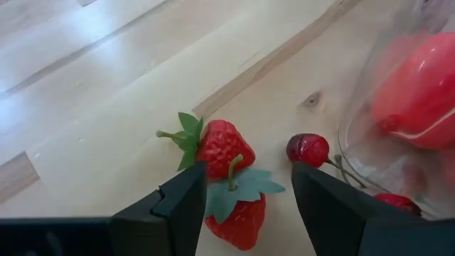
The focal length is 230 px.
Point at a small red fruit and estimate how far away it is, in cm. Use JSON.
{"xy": [307, 148], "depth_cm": 12.5}
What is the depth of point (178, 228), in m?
0.064
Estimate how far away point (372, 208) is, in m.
0.063
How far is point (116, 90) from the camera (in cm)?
15.8
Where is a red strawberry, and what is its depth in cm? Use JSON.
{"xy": [223, 145], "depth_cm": 12.1}
